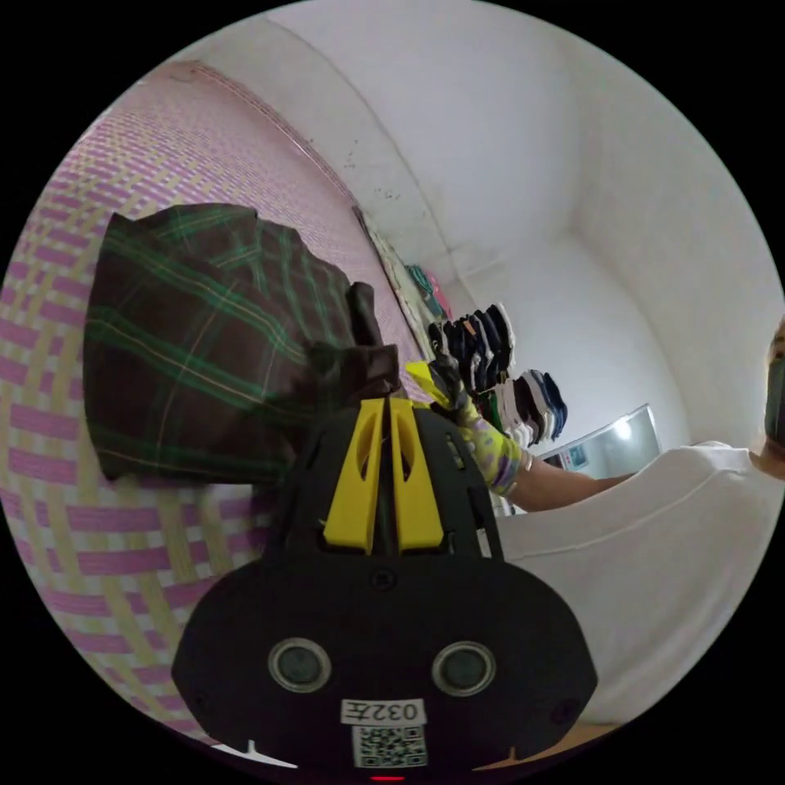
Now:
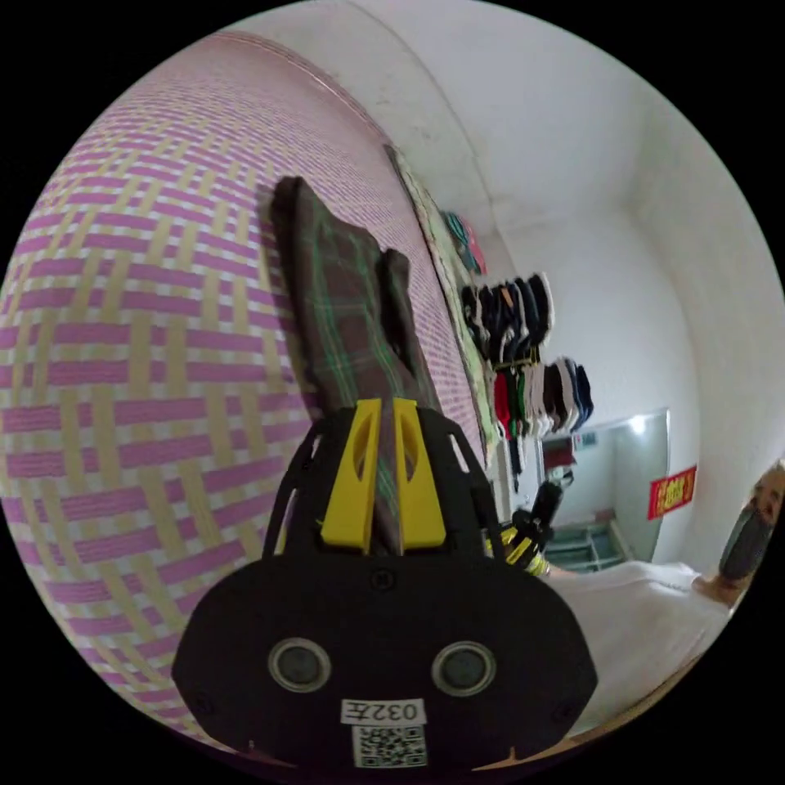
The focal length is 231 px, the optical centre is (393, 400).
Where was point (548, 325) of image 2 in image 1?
[510, 345]
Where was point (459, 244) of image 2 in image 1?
[425, 294]
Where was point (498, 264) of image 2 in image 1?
[462, 307]
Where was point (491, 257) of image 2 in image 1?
[455, 303]
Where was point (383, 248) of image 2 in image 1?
[351, 282]
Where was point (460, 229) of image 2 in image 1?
[424, 280]
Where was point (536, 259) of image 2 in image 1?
[497, 298]
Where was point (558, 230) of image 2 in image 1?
[513, 268]
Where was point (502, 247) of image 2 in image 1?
[465, 293]
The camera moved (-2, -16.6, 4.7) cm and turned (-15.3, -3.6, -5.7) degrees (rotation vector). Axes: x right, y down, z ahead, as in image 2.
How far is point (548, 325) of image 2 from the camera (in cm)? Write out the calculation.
In image 1: (510, 345)
Lens distortion: too large to triangulate
Depth by eye: about 103.5 cm
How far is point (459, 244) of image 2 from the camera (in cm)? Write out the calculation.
In image 1: (425, 294)
Lens distortion: too large to triangulate
Depth by eye: about 185.8 cm
